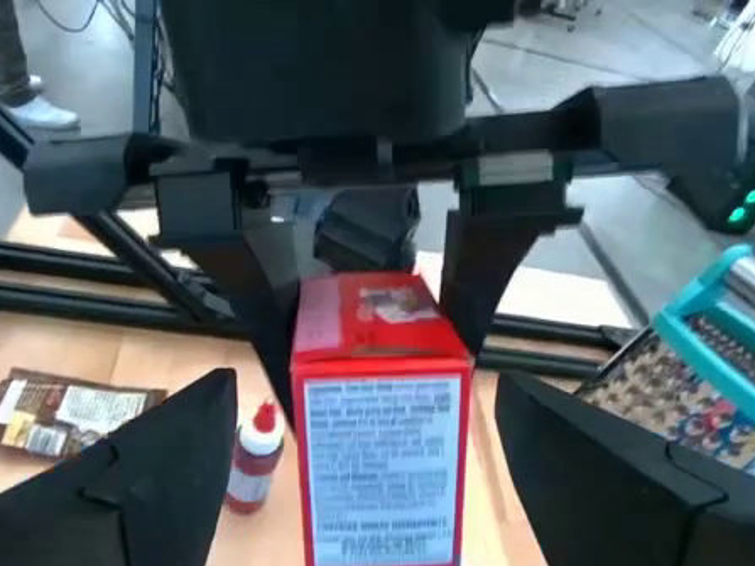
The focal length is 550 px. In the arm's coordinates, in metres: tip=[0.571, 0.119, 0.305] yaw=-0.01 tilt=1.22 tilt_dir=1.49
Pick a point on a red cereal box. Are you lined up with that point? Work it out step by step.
Red cereal box: at (382, 357)
Spot straight below the gripper: (324, 515)
Gap right in the image ≈ 0.006 m
Gap up in the image ≈ 0.020 m
Image right, in the arm's axes = (cos(yaw), sin(yaw)) = (cos(-0.01), sin(-0.01)) = (1.000, -0.010)
Image up, in the arm's axes = (-sin(yaw), cos(yaw)) = (0.010, 1.000)
Move = gap right · image right + gap up · image up = 0.006 · (1.000, -0.010) + 0.020 · (0.010, 1.000) = (0.006, 0.020) m
New position = tip + move = (0.571, 0.119) + (0.006, 0.020) = (0.577, 0.139) m
Length of the move = √(0.006² + 0.020²) = 0.021 m
Lined up (within 0.02 m)? 0.021 ≥ 0.02, so no
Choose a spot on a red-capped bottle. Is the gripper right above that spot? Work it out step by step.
Red-capped bottle: at (259, 448)
Spot straight below the gripper: (324, 515)
Gap right in the image ≈ -0.006 m
Gap up in the image ≈ 0.136 m
Image right, in the arm's axes = (cos(yaw), sin(yaw)) = (cos(-0.01), sin(-0.01)) = (1.000, -0.010)
Image up, in the arm's axes = (-sin(yaw), cos(yaw)) = (0.010, 1.000)
Move = gap right · image right + gap up · image up = -0.006 · (1.000, -0.010) + 0.136 · (0.010, 1.000) = (-0.005, 0.136) m
New position = tip + move = (0.571, 0.119) + (-0.005, 0.136) = (0.566, 0.255) m
Length of the move = √((-0.005)² + 0.136²) = 0.136 m
Lined up (within 0.02 m)? 0.136 ≥ 0.02, so no
